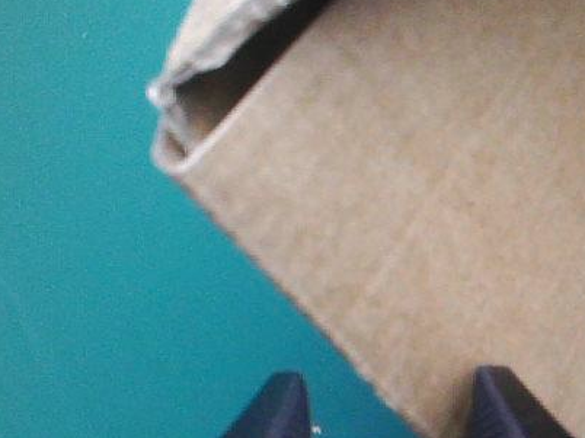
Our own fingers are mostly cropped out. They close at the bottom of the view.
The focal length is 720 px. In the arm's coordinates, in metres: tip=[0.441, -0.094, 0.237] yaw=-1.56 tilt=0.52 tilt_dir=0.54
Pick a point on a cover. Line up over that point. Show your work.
Cover: at (478, 197)
Spot straight below the gripper: (393, 422)
Error right in the image ≈ 0.012 m
Error up in the image ≈ 0.039 m
Image right, in the arm's axes = (cos(yaw), sin(yaw)) = (cos(-1.56), sin(-1.56)) = (0.011, -1.000)
Image up, in the arm's axes = (-sin(yaw), cos(yaw)) = (1.000, 0.011)
Move = error right * image right + error up * image up = 0.012 * (0.011, -1.000) + 0.039 * (1.000, 0.011) = (0.039, -0.012) m
New position = tip + move = (0.441, -0.094) + (0.039, -0.012) = (0.480, -0.106) m
Distance to move = sqrt(0.039^2 + (-0.012)^2) = 0.041 m
Lined up already (within 0.02 m)? 0.041 >= 0.02, so no
